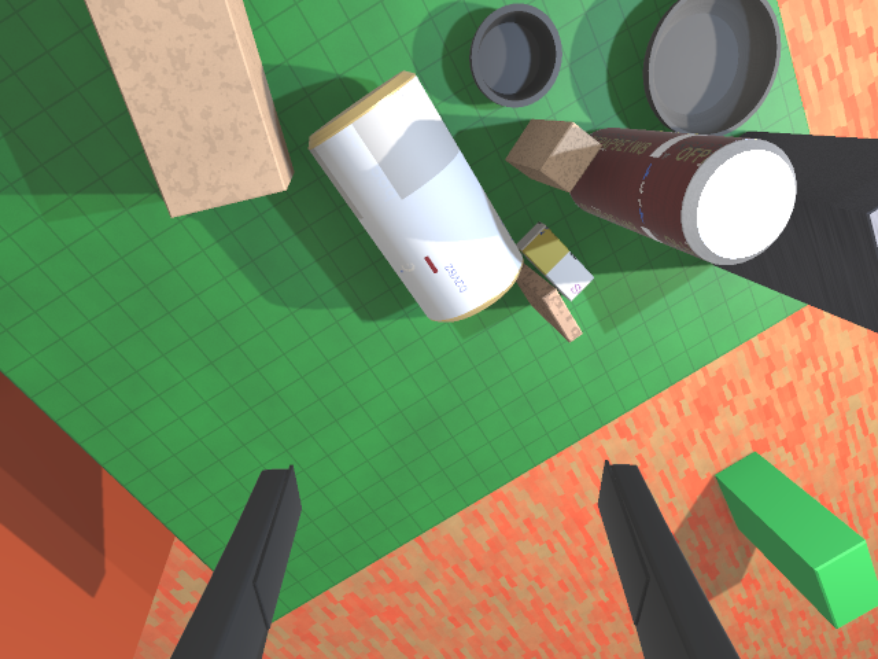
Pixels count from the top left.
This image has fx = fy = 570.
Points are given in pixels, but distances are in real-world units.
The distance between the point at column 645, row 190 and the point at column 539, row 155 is 61 millimeters.
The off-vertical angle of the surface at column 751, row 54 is 46°.
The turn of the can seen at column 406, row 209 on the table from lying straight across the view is 57°.
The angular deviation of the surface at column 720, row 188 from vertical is 90°.
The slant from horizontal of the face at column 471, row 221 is 28°.
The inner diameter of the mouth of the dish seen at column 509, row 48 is 44 millimeters.
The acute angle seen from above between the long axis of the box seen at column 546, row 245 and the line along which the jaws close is 46°.
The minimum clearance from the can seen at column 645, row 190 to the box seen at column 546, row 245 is 24 millimeters.
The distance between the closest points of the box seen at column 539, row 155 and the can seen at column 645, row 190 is 12 millimeters.
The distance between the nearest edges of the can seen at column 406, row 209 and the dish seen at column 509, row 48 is 31 millimeters.
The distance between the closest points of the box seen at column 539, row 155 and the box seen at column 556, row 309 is 51 millimeters.
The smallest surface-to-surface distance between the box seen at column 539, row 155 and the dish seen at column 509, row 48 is 10 millimeters.
